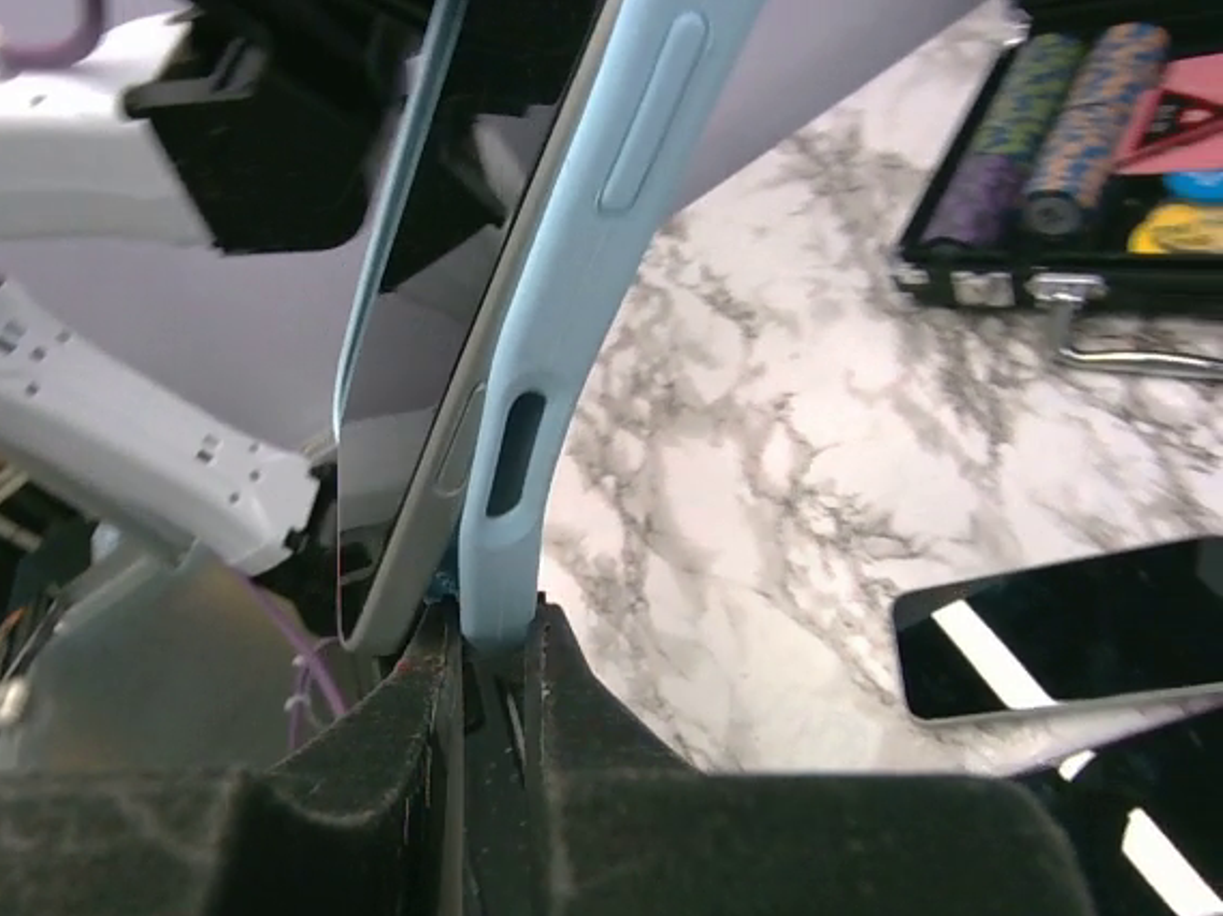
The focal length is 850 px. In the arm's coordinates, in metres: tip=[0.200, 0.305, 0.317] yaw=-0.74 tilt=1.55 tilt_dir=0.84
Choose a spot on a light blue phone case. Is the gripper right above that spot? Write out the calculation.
Light blue phone case: at (675, 44)
Where the gripper would land: (506, 623)
Error right in the picture ~ 0.062 m
Error up in the picture ~ 0.006 m
Picture right, in the arm's axes = (cos(yaw), sin(yaw)) = (cos(-0.74), sin(-0.74)) = (0.738, -0.674)
Picture up, in the arm's axes = (-sin(yaw), cos(yaw)) = (0.674, 0.738)
Move = error right * picture right + error up * picture up = 0.062 * (0.738, -0.674) + 0.006 * (0.674, 0.738) = (0.050, -0.037) m
New position = tip + move = (0.200, 0.305) + (0.050, -0.037) = (0.250, 0.268) m
Length of the move = sqrt(0.050**2 + (-0.037)**2) = 0.062 m
Lined up (within 0.02 m)? 0.062 >= 0.02, so no
